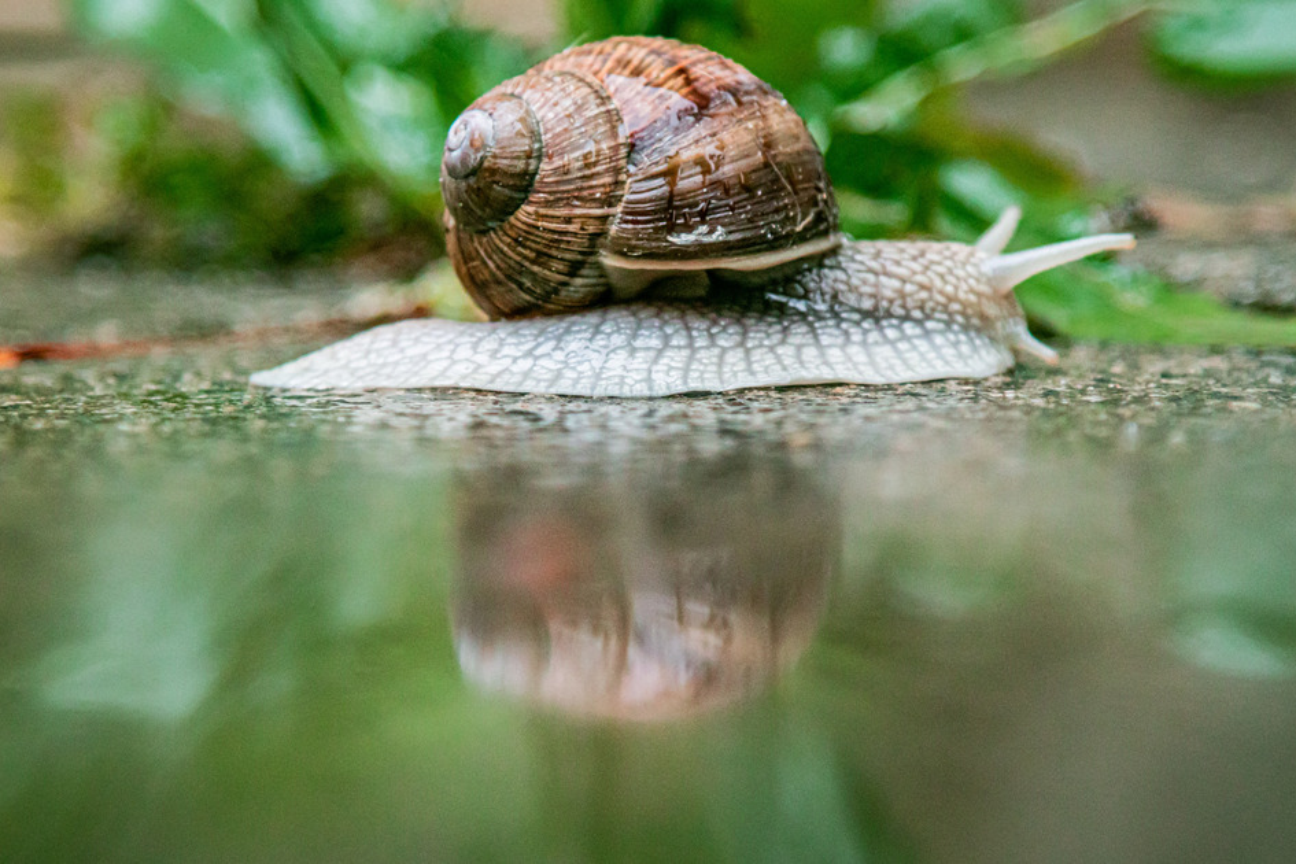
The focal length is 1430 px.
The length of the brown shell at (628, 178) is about 0.039 m.
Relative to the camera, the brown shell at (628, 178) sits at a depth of 0.147 m.
